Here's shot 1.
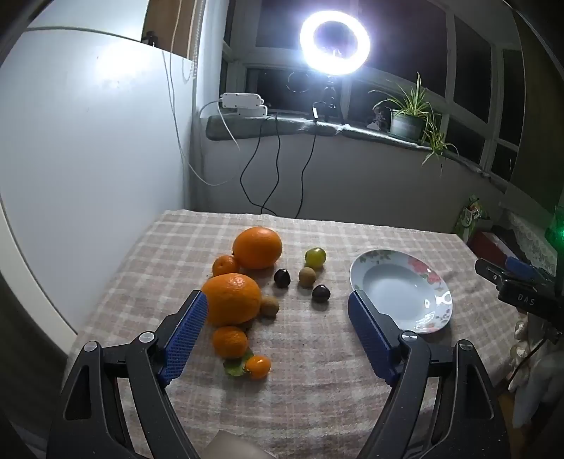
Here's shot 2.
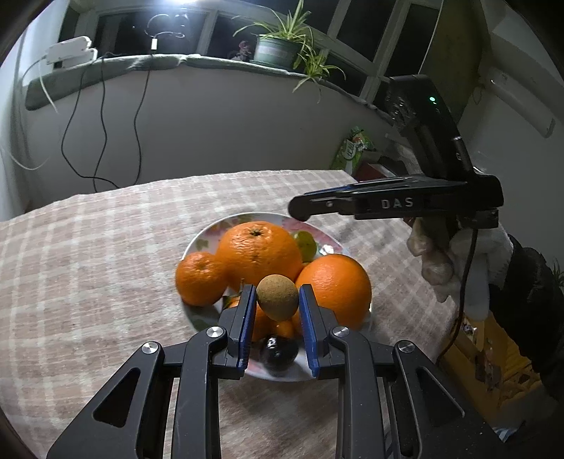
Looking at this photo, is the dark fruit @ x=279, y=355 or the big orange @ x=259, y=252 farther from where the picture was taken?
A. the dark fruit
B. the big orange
B
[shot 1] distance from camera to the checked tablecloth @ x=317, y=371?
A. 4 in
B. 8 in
B
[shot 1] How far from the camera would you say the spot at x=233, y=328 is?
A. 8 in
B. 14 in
A
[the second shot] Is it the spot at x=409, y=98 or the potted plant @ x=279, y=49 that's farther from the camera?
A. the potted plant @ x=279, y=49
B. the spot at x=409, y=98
A
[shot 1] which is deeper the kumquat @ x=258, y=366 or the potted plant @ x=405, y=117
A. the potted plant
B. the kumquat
A
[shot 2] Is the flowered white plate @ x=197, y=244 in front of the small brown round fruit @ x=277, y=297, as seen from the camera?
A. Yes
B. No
B
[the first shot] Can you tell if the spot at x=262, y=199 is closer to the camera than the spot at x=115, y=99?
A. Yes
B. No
B
